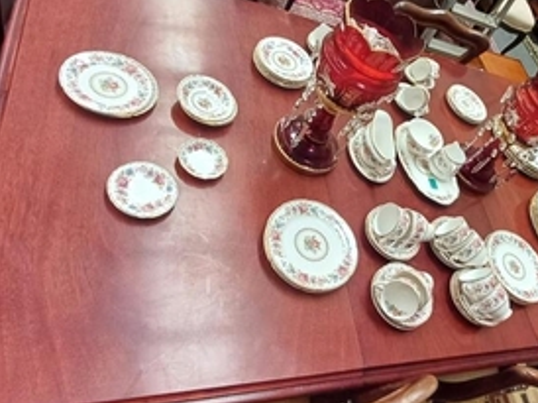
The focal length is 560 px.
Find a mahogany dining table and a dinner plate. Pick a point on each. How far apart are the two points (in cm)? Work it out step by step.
Mahogany dining table: pixel (205, 260), depth: about 136.4 cm
Dinner plate: pixel (108, 83), depth: about 150.3 cm
Gap across the image: about 54.2 cm
Depth gap = 150.3 - 136.4 = 13.9 cm
Total distance = sqrt(gap across the image^2 + depth gap^2) = sqrt(54.2^2 + 13.9^2) = 56.0 cm
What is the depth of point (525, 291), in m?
1.699
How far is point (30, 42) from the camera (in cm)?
149.4
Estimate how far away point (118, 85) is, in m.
1.513
